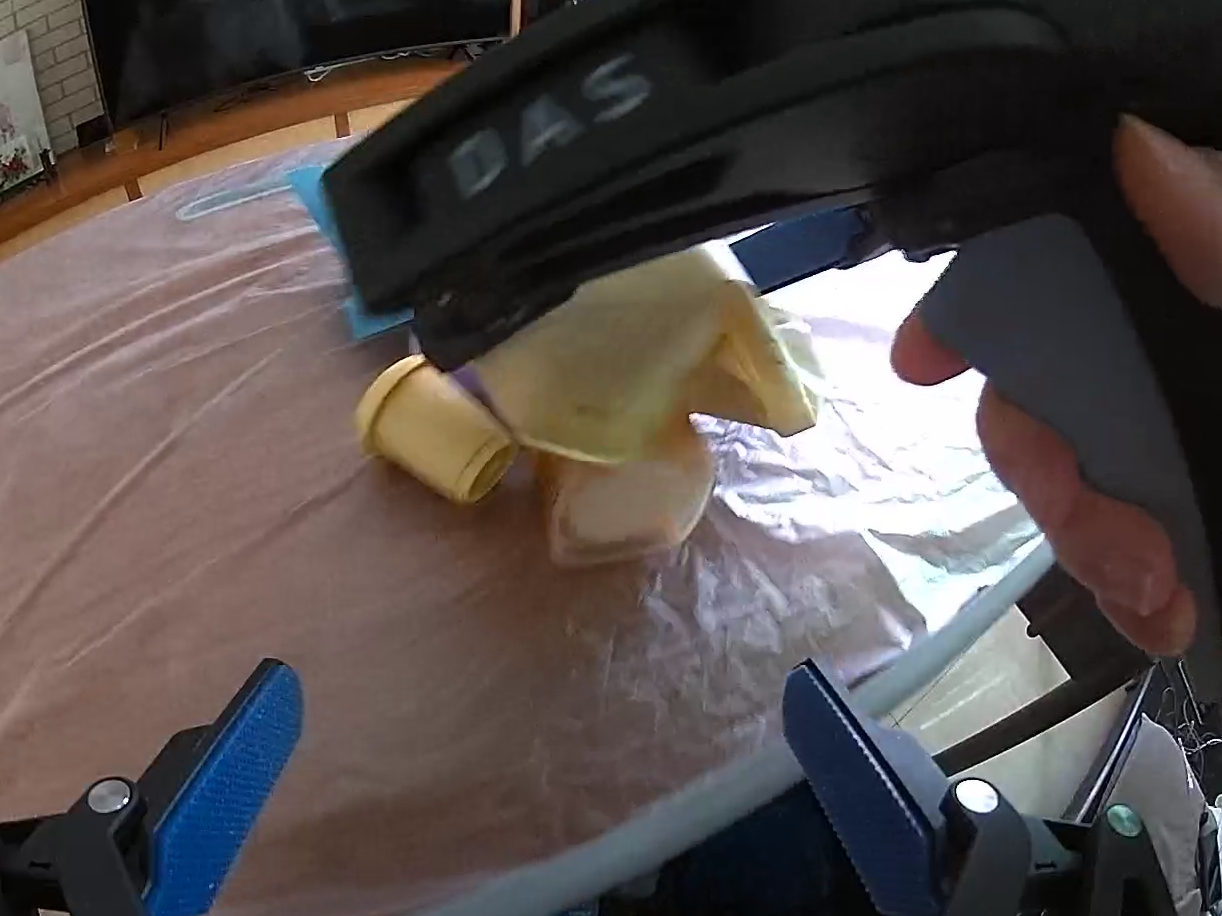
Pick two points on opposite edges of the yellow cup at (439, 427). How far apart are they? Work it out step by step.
True size ≈ 3.0 cm
Opposite edges: (409, 474), (464, 388)
Apparent size = √((464 − 409)² + (474 − 388)²) = 102 px
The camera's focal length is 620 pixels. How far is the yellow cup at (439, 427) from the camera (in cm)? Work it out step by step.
Distance from the camera = focal length × true size / apparent size = 620 × 3.0 / 102 = 18.2 cm
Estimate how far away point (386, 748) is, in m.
0.15
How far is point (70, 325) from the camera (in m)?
0.25
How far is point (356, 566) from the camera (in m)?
0.18
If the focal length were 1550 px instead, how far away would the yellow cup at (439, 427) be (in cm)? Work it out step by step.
Distance from the camera = focal length × true size / apparent size = 1550 × 3.0 / 102 = 45.6 cm
